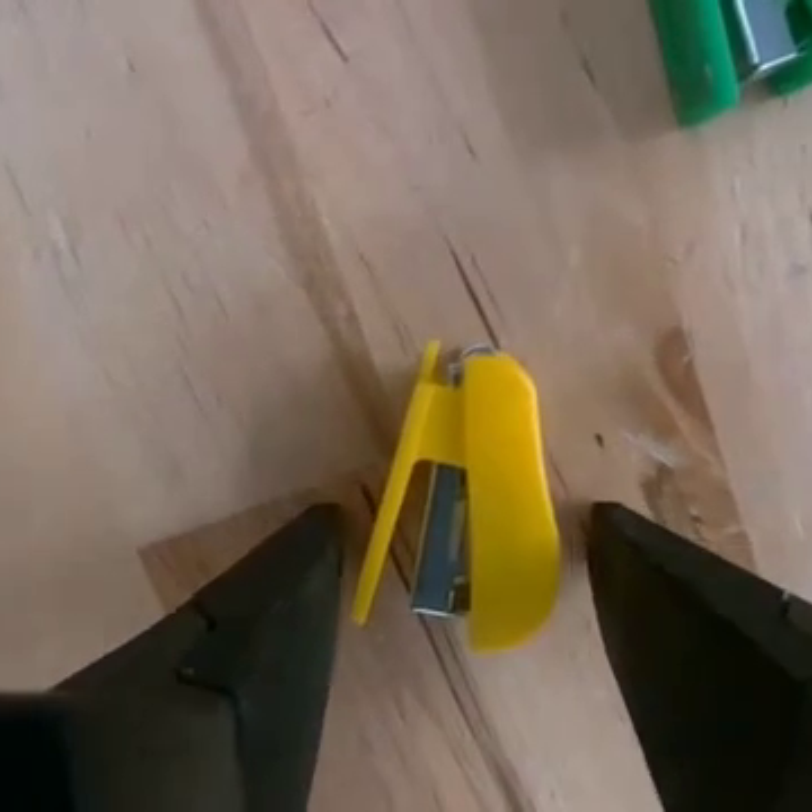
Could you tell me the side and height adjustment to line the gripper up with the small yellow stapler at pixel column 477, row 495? The sideways and vertical offset from the gripper's axis to the small yellow stapler at pixel column 477, row 495 is 0.1 in to the left and 0.5 in up.
